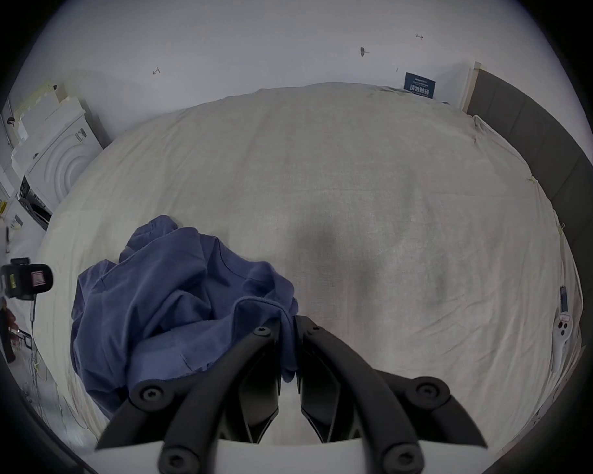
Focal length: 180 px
nearer item, the spot at 336,125 vs the spot at 337,212 ... The spot at 337,212
closer: the spot at 188,123 or the spot at 452,257 ... The spot at 452,257
distance between the spot at 328,133 and the spot at 188,123 ... 0.48 metres
the spot at 337,212 ↔ the spot at 452,257 distance ... 0.16 metres
greater camera distance (the spot at 445,262, the spot at 411,154) ... The spot at 411,154
distance the spot at 411,154 to the spot at 445,262 ... 0.22 metres
viewer distance to the spot at 328,133 ... 0.32 metres
